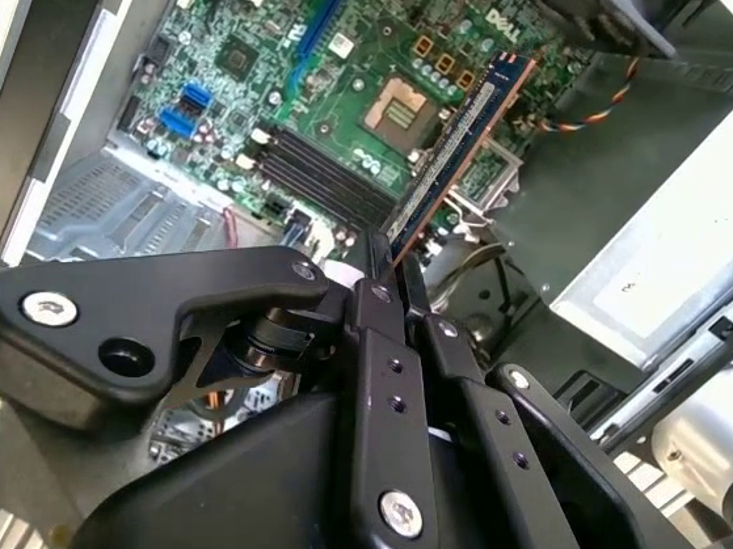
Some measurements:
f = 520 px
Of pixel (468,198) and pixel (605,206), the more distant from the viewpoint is pixel (468,198).
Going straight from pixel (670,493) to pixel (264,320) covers 63.6 cm.
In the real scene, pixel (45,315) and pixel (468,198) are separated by 33.6 cm, point to point.
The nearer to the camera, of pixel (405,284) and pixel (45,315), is pixel (45,315).
